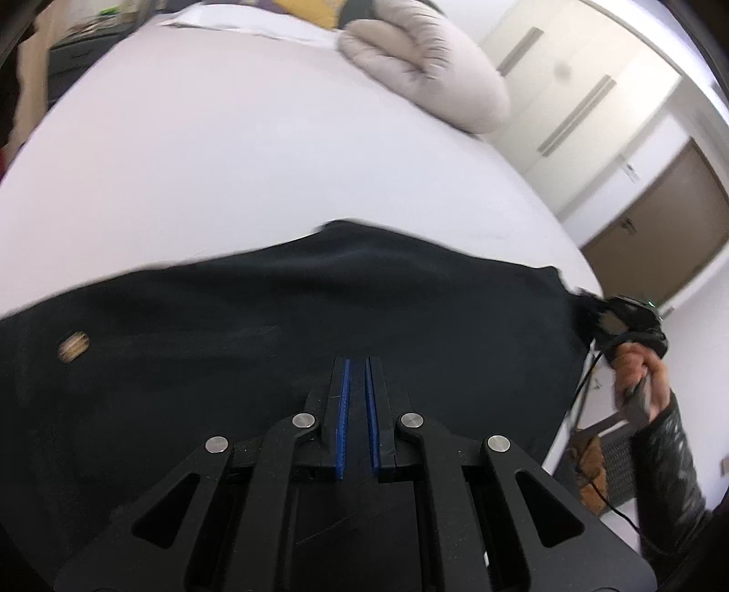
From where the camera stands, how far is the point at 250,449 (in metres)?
0.071

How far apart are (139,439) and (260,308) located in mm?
133

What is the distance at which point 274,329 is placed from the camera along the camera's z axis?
0.201 meters

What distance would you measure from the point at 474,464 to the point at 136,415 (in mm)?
189

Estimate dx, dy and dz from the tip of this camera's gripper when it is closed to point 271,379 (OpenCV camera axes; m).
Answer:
(-0.058, 0.019, 0.048)

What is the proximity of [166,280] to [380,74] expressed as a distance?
101.1 centimetres

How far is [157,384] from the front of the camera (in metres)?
0.146

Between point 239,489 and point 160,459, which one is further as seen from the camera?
point 160,459

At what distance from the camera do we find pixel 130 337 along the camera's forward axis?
5.80 inches

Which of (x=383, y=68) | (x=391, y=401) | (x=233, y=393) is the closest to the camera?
(x=391, y=401)

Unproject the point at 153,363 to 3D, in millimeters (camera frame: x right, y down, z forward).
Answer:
(-137, 44, 149)

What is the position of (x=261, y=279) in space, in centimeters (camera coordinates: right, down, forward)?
(-7.5, -1.5, 20.9)

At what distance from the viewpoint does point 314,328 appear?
0.214 meters

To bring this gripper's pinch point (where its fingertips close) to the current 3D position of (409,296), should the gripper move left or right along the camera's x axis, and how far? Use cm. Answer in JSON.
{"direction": "right", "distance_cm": 4.9}

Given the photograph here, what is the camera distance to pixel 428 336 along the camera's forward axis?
25.1 cm

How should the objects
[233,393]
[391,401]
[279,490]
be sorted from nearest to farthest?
[279,490]
[391,401]
[233,393]

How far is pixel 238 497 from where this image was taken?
0.059 metres

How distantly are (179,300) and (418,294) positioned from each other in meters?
0.210

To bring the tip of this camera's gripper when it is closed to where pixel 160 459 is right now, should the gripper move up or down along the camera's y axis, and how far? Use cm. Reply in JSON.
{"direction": "down", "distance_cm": 6.3}

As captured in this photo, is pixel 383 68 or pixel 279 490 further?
pixel 383 68

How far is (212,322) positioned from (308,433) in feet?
0.457

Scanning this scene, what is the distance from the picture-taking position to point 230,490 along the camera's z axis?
0.192 ft

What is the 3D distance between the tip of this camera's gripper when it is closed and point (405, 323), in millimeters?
127

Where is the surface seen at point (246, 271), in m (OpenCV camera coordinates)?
(-0.085, -0.021, 0.203)

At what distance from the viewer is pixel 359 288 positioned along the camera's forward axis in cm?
24.5

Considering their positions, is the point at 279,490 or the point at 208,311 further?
the point at 208,311

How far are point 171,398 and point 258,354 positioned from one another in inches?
2.76
